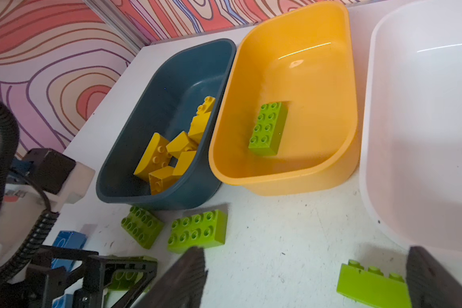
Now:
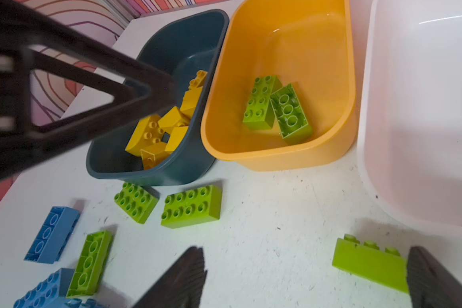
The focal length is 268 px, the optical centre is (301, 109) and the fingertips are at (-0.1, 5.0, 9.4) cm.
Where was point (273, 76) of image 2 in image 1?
[278, 103]
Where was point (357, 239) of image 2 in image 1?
[361, 265]
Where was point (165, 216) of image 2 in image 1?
[171, 241]
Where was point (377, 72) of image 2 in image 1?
[378, 98]
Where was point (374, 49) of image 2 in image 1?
[375, 75]
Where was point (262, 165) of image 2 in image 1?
[267, 189]
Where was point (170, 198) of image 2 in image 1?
[177, 223]
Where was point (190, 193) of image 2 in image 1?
[196, 218]
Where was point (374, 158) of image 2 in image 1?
[376, 182]
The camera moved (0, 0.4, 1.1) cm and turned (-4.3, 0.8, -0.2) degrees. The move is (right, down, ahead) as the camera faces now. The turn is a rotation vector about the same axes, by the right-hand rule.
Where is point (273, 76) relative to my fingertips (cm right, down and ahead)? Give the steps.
Same point in image 1: (278, 103)
Lens distortion: small
Corrected for the turn = (278, 103) rotated by (4.3, -0.8, 0.2) degrees = (274, 83)
Shift in y = 83 - 76 = 7 px, too small to triangulate
Depth ≈ 34.4 cm
Right of the camera ≈ -3.6 cm
Down from the camera ≈ -3.9 cm
Offset = (right, down, depth) - fingertips = (-3.6, -3.9, 34.4) - (-0.1, 5.0, 9.4) = (-3.5, -8.9, 25.0) cm
Would the fingertips close on that exact spot? no
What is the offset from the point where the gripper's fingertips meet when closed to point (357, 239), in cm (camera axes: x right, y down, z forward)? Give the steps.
Same point in image 1: (361, 265)
Lens distortion: small
Corrected for the turn = (361, 265) rotated by (4.3, -0.8, 0.2) degrees = (354, 239)
Shift in x = 354 - 357 = -3 px, too small to triangulate
Depth ≈ 23.1 cm
Right of the camera ≈ 4.9 cm
Down from the camera ≈ 10.5 cm
Offset = (right, down, depth) - fingertips = (4.9, 10.5, 23.1) - (-0.1, 5.0, 9.4) = (5.0, 5.5, 13.7) cm
Would the fingertips close on that exact spot? no
